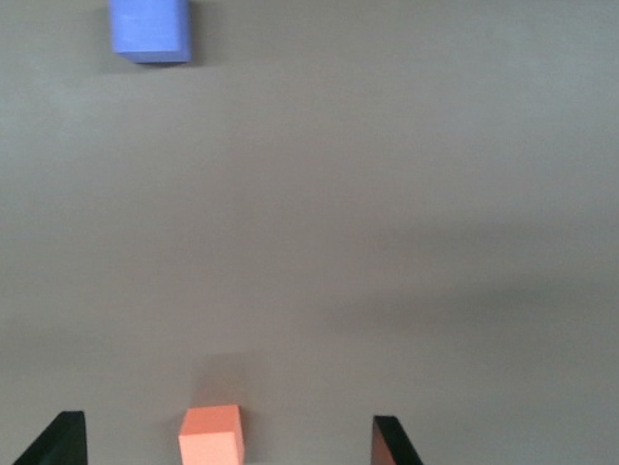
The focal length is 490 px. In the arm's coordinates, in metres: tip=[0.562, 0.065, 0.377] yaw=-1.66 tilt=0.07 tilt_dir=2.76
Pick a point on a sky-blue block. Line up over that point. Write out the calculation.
Sky-blue block: at (150, 13)
Where the gripper would land: (259, 238)
Error right in the picture ≈ -0.095 m
Error up in the picture ≈ 0.216 m
Picture right, in the arm's axes = (cos(yaw), sin(yaw)) = (cos(-1.66), sin(-1.66)) = (-0.089, -0.996)
Picture up, in the arm's axes = (-sin(yaw), cos(yaw)) = (0.996, -0.089)
Move = error right · picture right + error up · picture up = -0.095 · (-0.089, -0.996) + 0.216 · (0.996, -0.089) = (0.224, 0.075) m
Target = tip + move = (0.562, 0.065) + (0.224, 0.075) = (0.786, 0.140) m
Length of the move = √(0.224² + 0.075²) = 0.236 m
Already lined up (within 0.02 m)? 0.236 ≥ 0.02, so no
